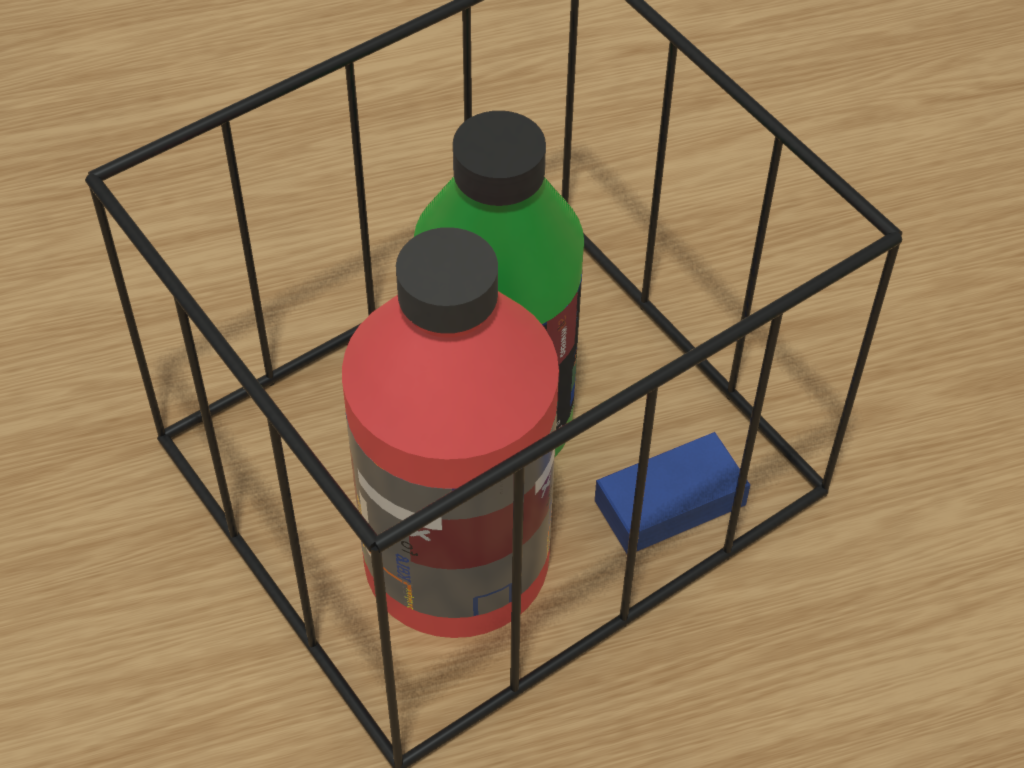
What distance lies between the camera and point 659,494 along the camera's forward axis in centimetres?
63.6

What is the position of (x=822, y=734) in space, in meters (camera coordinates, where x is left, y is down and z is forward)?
(-0.108, 0.121, 0.597)

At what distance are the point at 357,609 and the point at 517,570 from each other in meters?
0.111

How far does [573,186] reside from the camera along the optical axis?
29.44 inches

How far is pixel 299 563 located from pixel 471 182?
0.136 metres

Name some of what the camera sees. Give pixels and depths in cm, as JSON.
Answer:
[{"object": "block", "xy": [672, 491], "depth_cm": 63.7}]

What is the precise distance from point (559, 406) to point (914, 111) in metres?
0.251

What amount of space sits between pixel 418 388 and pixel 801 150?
0.486ft

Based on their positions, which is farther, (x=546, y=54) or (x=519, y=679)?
(x=546, y=54)

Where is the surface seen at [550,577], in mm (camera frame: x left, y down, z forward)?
(-14, 71, 633)

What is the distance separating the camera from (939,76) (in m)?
0.790

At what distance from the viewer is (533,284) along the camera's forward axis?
1.877ft

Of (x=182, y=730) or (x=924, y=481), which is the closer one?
(x=182, y=730)

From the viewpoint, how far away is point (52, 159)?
75.4cm

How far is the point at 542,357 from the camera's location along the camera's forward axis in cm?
53.8

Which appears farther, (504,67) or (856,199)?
(504,67)

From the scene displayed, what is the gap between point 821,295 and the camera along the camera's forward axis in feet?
2.339

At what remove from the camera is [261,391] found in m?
0.496
